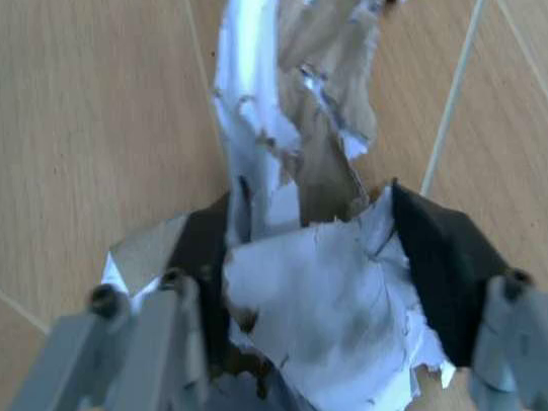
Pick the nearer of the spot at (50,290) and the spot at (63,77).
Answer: spot at (50,290)
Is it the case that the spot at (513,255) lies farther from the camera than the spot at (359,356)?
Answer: Yes.
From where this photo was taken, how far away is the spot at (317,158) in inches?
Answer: 5.2
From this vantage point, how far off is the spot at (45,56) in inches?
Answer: 6.9
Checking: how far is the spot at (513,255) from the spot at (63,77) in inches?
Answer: 8.9
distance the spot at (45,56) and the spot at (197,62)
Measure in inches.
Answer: 3.3
